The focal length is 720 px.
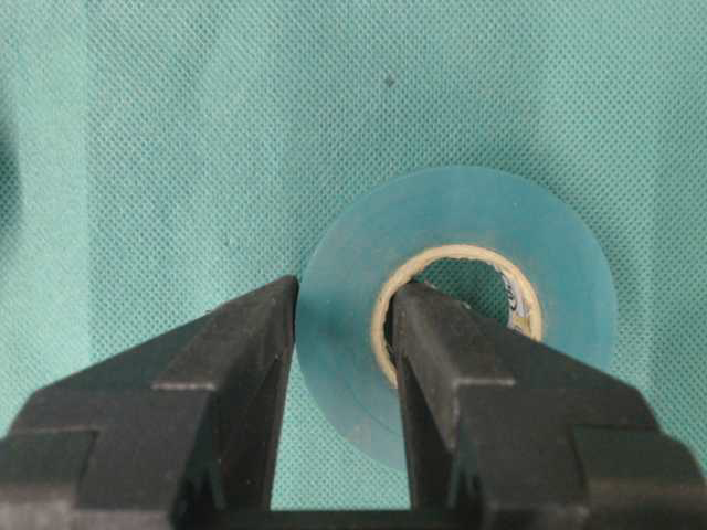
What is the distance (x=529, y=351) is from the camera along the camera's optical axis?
0.10 metres

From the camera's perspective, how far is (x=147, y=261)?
0.537ft

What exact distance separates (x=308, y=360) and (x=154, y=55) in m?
0.07

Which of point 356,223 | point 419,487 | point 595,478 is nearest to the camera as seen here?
point 595,478

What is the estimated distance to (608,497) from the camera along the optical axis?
0.08 m

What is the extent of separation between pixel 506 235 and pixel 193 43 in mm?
79

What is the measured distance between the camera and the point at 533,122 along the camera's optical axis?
6.31 inches

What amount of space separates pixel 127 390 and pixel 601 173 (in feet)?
0.39

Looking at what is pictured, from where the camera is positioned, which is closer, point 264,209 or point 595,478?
point 595,478

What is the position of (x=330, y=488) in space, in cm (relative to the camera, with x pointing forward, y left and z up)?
(17.5, 0.4, -5.2)

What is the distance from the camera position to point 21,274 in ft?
0.54

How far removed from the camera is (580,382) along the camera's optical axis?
91 millimetres

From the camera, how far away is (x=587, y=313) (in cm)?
15.0

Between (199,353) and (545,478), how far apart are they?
0.05 meters

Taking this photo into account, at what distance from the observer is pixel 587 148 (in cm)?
16.2

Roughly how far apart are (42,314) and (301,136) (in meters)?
0.07

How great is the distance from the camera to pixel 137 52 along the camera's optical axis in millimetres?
156

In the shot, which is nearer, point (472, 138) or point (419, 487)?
point (419, 487)

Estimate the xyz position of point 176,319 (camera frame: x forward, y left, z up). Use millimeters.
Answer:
(166, 40, -10)

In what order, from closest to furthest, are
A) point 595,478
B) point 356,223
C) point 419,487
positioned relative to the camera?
1. point 595,478
2. point 419,487
3. point 356,223

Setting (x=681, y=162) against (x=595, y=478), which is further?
(x=681, y=162)

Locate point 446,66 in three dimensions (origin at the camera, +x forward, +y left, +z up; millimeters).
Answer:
(158, -22, 46)

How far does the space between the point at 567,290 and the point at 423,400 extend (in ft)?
0.14
